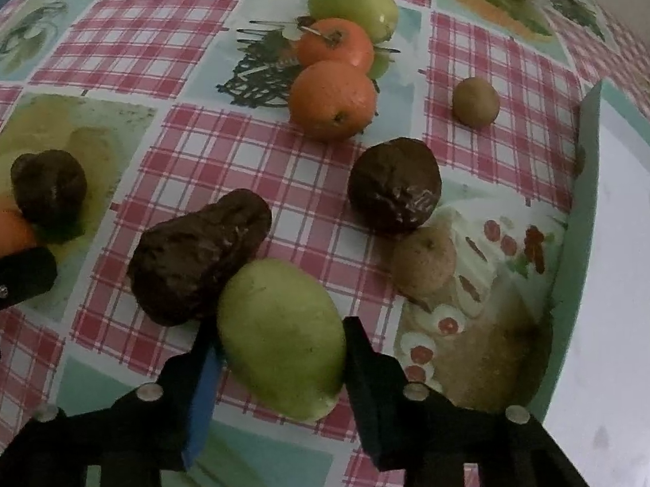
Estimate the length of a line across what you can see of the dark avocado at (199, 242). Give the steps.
Real span ≈ 5.2 cm
Opposite edges: (151, 320), (232, 191)
Span in pixels = sqrt((232 - 151)^2 + (320 - 191)^2) = 152 px
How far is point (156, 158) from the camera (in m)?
0.154
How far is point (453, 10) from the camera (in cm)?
18.4
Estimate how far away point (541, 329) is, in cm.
12.2
